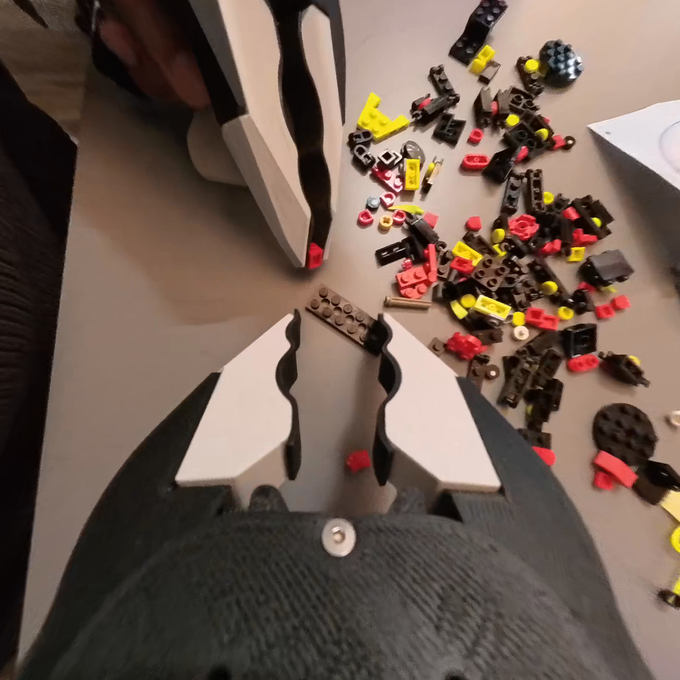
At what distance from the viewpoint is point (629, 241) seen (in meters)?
0.176

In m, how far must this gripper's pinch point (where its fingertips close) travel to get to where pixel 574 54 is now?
0.245

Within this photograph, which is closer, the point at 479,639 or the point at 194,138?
the point at 479,639

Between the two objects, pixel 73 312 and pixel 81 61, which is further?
pixel 81 61

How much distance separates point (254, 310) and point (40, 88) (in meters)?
1.489

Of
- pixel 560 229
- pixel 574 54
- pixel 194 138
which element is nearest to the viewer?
pixel 194 138

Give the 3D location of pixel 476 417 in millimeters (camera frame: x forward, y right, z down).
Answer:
(78, 37, 21)

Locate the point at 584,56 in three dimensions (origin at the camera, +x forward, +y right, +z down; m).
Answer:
(0.201, 0.172, -0.200)

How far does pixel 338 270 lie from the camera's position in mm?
163

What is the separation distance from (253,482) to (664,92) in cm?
34.7

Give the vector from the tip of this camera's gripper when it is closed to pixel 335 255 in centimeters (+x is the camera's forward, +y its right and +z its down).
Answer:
(1.1, -0.3, -3.4)

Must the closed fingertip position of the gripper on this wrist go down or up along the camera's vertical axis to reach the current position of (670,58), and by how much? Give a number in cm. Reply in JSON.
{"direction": "up", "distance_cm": 18.7}

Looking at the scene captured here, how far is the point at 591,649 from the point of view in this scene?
3.9cm

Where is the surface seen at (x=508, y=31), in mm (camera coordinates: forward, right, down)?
(201, 118, -217)

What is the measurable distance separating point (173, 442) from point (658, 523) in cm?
22.8

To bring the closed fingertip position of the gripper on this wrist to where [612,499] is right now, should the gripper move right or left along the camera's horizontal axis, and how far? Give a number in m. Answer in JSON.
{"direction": "right", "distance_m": 0.140}

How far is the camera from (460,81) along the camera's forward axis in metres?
0.191

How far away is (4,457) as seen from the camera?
0.127 metres

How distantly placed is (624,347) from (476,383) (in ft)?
0.307

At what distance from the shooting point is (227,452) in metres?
0.068

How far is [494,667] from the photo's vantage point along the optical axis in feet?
0.123

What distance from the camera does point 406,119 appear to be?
17.9 centimetres

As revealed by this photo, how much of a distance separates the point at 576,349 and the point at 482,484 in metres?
0.143

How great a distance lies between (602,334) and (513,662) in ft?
0.608

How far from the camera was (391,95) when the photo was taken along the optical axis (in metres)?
0.186

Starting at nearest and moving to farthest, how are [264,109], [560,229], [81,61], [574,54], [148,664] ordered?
1. [148,664]
2. [264,109]
3. [560,229]
4. [574,54]
5. [81,61]
